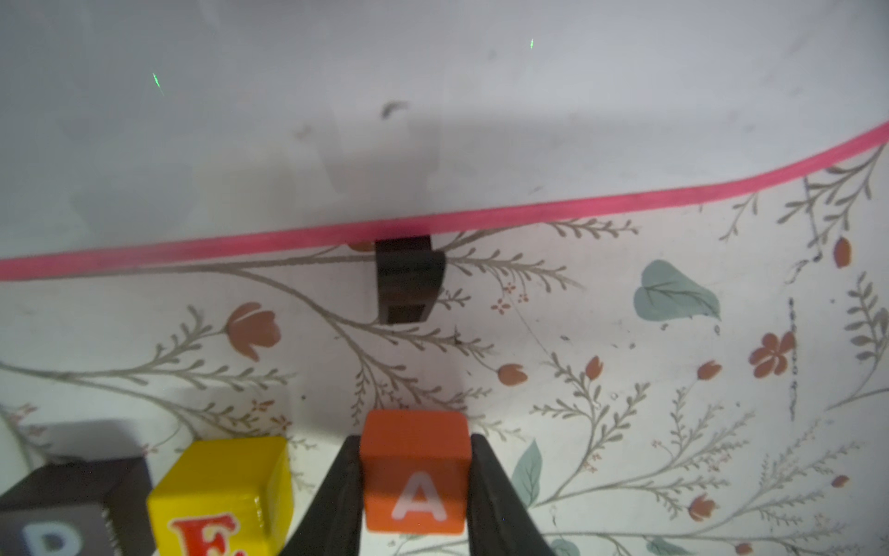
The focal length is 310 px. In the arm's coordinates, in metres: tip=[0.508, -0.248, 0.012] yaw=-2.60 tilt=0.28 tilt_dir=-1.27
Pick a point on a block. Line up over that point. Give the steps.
Block: pixel (415, 445)
Where the gripper would land: (424, 451)
Offset right in the image ≈ -0.004 m
Offset up in the image ≈ 0.009 m
Image right, in the arm's axes = (cos(yaw), sin(yaw)) = (cos(-2.60), sin(-2.60)) = (-0.857, -0.516)
Image up, in the arm's axes = (-sin(yaw), cos(yaw)) = (0.516, -0.857)
Move = offset right × image right + offset up × image up = -0.004 × (-0.857, -0.516) + 0.009 × (0.516, -0.857) = (0.008, -0.006) m
New position = tip + move = (0.508, -0.248) + (0.008, -0.006) = (0.516, -0.254) m
Length of the move = √(0.008² + (-0.006)²) = 0.010 m
Lined up before moving (within 0.02 m)? 0.010 < 0.02, so yes
